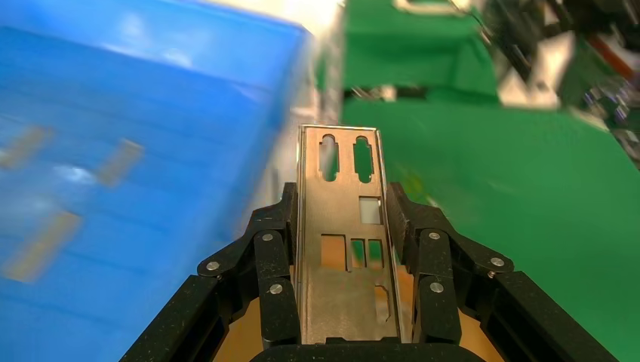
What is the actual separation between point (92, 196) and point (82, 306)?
8.1cm

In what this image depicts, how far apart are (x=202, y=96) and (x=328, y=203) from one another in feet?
0.669

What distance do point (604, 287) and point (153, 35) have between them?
2.168ft

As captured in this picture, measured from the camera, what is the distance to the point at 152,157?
0.852 ft

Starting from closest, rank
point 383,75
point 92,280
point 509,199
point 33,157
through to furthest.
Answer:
point 92,280 < point 33,157 < point 509,199 < point 383,75

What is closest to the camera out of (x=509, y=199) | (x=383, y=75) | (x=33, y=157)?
(x=33, y=157)

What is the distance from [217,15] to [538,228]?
1.855 feet

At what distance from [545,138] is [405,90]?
0.694 m

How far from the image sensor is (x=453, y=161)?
0.654m

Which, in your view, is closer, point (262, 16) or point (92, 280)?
point (92, 280)

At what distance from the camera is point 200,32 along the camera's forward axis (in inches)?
11.80

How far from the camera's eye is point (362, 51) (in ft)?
3.976

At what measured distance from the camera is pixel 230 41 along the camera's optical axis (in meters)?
0.302

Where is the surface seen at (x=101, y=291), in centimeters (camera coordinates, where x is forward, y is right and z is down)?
(19.6, -13.2, 6.4)

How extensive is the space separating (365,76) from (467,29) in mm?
386

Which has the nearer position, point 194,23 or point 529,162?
point 194,23

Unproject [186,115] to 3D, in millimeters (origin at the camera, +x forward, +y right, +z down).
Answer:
(292, -120, -62)

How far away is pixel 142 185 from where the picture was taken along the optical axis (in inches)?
9.56

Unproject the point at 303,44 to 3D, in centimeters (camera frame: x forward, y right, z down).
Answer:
(28.9, -1.6, -12.5)

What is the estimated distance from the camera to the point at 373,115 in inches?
30.13

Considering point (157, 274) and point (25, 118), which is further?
point (25, 118)

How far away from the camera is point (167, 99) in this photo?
30.0cm

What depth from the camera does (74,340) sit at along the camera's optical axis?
0.589 feet
